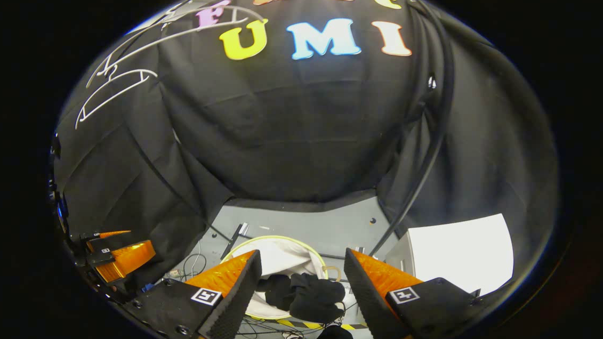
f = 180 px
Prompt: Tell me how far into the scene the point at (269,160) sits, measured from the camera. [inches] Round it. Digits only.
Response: 41

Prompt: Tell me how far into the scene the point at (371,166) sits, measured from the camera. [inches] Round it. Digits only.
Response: 44

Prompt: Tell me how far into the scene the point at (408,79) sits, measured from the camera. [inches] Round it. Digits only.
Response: 25

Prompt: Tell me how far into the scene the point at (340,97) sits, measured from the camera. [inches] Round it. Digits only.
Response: 31

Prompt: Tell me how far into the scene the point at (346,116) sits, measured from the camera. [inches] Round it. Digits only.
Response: 33

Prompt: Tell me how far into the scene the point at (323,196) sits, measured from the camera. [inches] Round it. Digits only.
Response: 50

